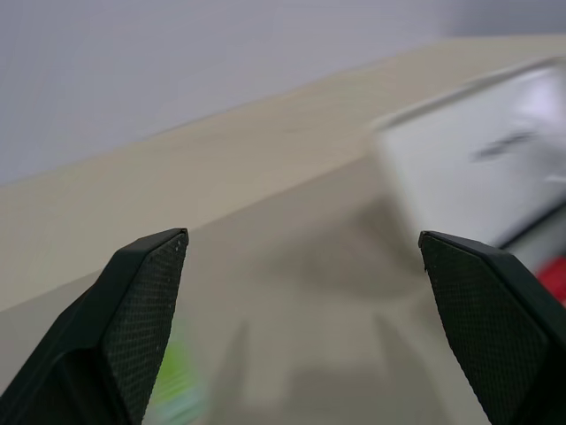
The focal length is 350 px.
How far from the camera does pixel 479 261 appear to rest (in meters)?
0.075

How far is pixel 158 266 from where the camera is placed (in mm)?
81

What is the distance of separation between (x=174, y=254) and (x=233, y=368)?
0.350 ft

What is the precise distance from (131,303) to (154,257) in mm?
13

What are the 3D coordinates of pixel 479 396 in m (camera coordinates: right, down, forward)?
(0.042, 0.039, 0.074)

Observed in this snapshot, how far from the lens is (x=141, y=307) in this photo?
0.231 feet

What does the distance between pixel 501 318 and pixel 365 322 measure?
0.410 feet

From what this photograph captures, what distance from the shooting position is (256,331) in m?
0.194

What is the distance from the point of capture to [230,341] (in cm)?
19.2

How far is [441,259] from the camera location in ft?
0.303

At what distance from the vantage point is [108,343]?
2.29 inches

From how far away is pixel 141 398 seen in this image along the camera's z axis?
0.070 meters

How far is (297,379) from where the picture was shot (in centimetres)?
16.6

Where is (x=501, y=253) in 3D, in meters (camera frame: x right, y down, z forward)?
(0.048, 0.009, 0.075)

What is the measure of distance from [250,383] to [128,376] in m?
0.116

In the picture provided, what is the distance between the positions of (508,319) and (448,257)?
0.025 meters

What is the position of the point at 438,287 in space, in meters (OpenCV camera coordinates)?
(0.042, 0.020, 0.094)

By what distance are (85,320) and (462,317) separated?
0.079 m
